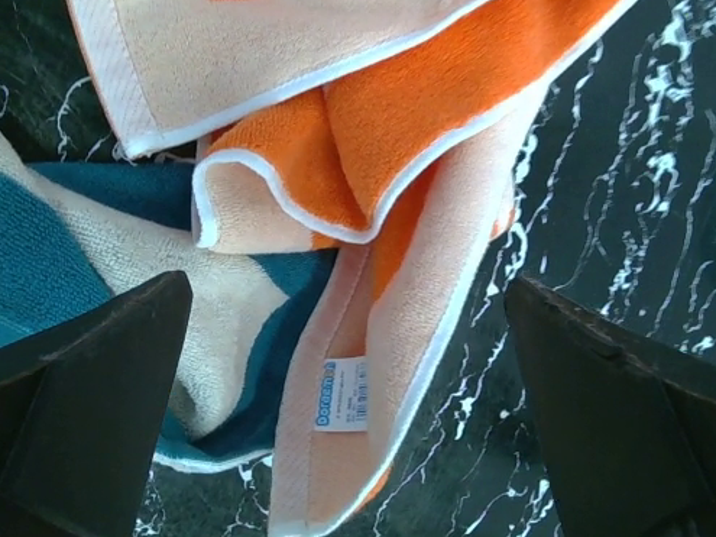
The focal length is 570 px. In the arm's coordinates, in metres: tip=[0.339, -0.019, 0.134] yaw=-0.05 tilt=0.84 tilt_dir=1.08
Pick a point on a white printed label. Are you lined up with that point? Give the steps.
White printed label: at (342, 397)
Spot straight below the gripper: (258, 238)
Gap right in the image ≈ 0.041 m
Gap up in the image ≈ -0.078 m
Image right, in the arm's axes = (cos(yaw), sin(yaw)) = (cos(-0.05), sin(-0.05)) = (0.999, -0.050)
Image up, in the arm's axes = (-sin(yaw), cos(yaw)) = (0.050, 0.999)
Move = gap right * image right + gap up * image up = 0.041 * (0.999, -0.050) + (-0.078) * (0.050, 0.999) = (0.037, -0.080) m
Target = tip + move = (0.339, -0.019) + (0.037, -0.080) = (0.376, -0.099) m
Length of the move = sqrt(0.037^2 + (-0.080)^2) = 0.088 m
Lined up (within 0.02 m)? 0.088 >= 0.02, so no
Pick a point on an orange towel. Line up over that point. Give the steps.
Orange towel: at (360, 28)
Spot straight below the gripper: (258, 238)
Gap right in the image ≈ 0.034 m
Gap up in the image ≈ 0.081 m
Image right, in the arm's axes = (cos(yaw), sin(yaw)) = (cos(-0.05), sin(-0.05)) = (0.999, -0.050)
Image up, in the arm's axes = (-sin(yaw), cos(yaw)) = (0.050, 0.999)
Move = gap right * image right + gap up * image up = 0.034 * (0.999, -0.050) + 0.081 * (0.050, 0.999) = (0.038, 0.079) m
Target = tip + move = (0.339, -0.019) + (0.038, 0.079) = (0.377, 0.060) m
Length of the move = sqrt(0.038^2 + 0.079^2) = 0.088 m
Lined up before the move (within 0.02 m)? 0.088 >= 0.02, so no
